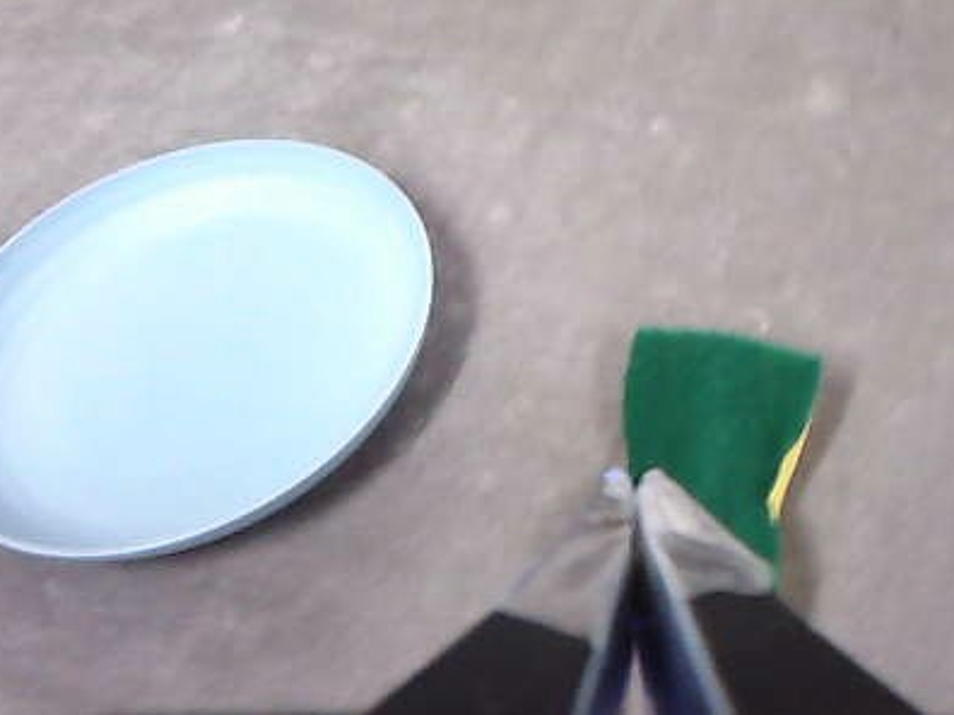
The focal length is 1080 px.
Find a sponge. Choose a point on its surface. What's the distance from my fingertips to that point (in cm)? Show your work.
Where the fingertips would meet: pixel (637, 509), depth ≈ 13.4 cm
Sponge: pixel (723, 412), depth ≈ 35.9 cm
Forward = object depth − fingertip depth = 35.9 − 13.4 = 22.5 cm
Right of the fingertips ≈ 2.8 cm
Down from the fingertips ≈ 1.1 cm
Straight-line distance = √(forward² + right² + down²) = √(22.5² + 2.8² + 1.1²) = 22.7 cm
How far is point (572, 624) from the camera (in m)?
0.094
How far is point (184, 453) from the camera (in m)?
0.407
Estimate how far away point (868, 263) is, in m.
0.438
